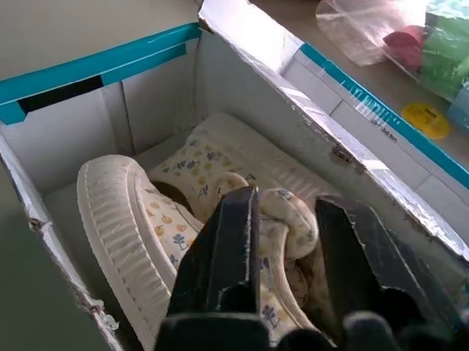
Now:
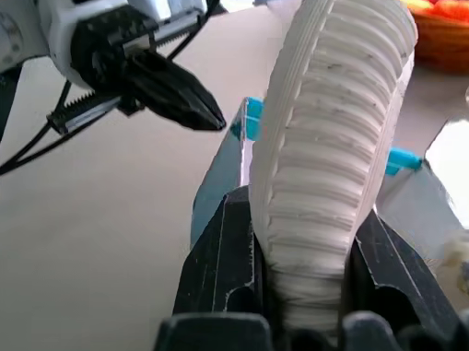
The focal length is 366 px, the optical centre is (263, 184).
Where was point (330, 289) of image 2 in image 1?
moved
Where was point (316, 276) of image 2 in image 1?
moved
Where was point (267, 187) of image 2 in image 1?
moved
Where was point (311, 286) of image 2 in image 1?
moved
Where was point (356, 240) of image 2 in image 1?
on the gripper
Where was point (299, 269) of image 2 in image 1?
moved
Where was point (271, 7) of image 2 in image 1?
out of view
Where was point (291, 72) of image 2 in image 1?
moved
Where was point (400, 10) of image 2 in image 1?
out of view
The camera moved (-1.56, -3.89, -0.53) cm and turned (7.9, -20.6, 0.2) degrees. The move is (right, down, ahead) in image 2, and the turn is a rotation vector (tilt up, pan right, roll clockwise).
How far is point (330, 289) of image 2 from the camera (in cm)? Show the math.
Match in image 1: it moved, so can't triangulate
Depth ≈ 6.4 cm
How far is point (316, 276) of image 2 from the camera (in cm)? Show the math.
Match in image 1: it moved, so can't triangulate
Depth ≈ 6.3 cm
